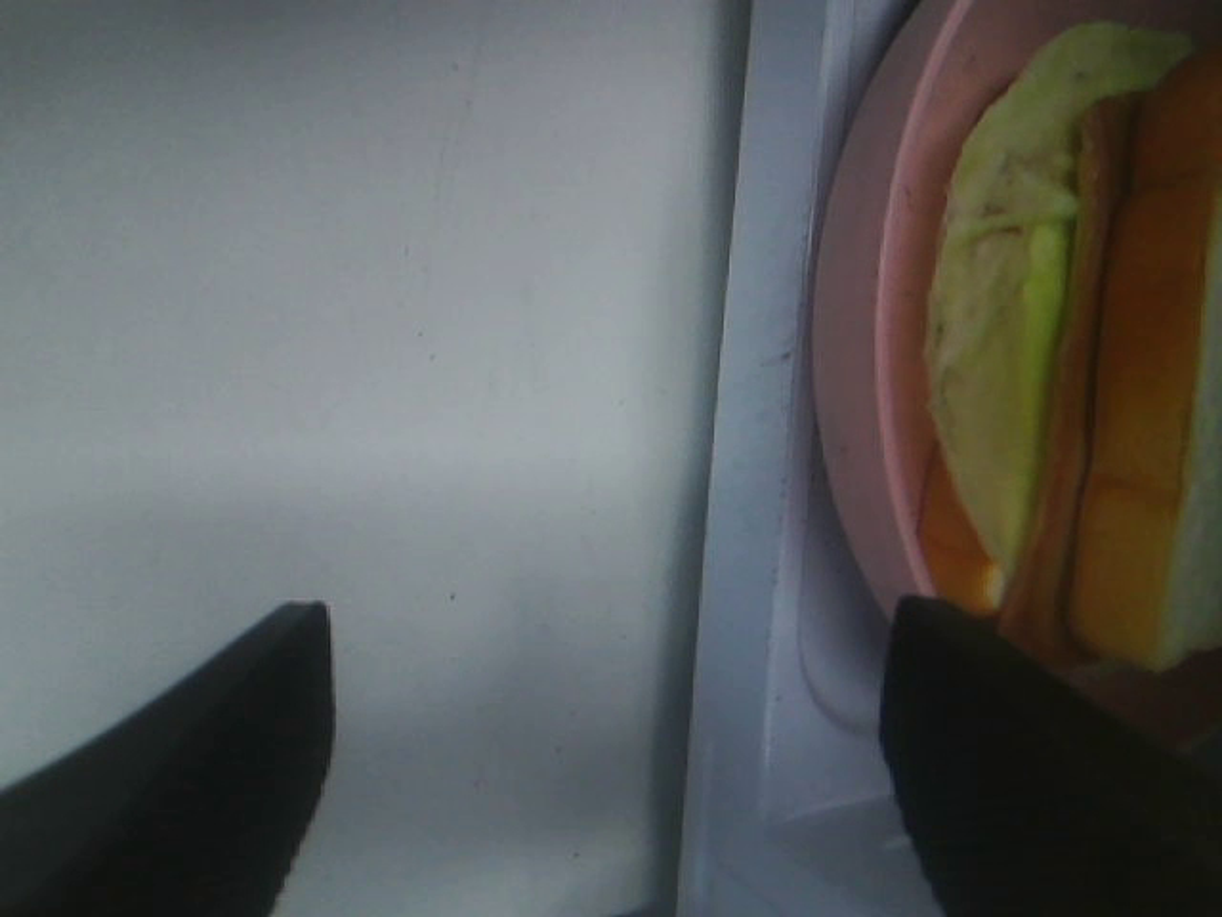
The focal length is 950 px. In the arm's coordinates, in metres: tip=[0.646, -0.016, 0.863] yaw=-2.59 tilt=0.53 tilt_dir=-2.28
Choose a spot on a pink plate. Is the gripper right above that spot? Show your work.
Pink plate: pixel (930, 58)
Going straight down, the gripper lands at: (356, 467)
Gap right in the image ~ 0.091 m
Gap up in the image ~ 0.086 m
Image right, in the arm's axes = (cos(yaw), sin(yaw)) = (cos(-2.59), sin(-2.59)) = (-0.852, -0.524)
Image up, in the arm's axes = (-sin(yaw), cos(yaw)) = (0.524, -0.852)
Move = gap right * image right + gap up * image up = 0.091 * (-0.852, -0.524) + 0.086 * (0.524, -0.852) = (-0.032, -0.121) m
Target = tip + move = (0.646, -0.016) + (-0.032, -0.121) = (0.614, -0.137) m
Distance to move = sqrt((-0.032)**2 + (-0.121)**2) = 0.125 m
Lined up (within 0.02 m)? 0.125 >= 0.02, so no
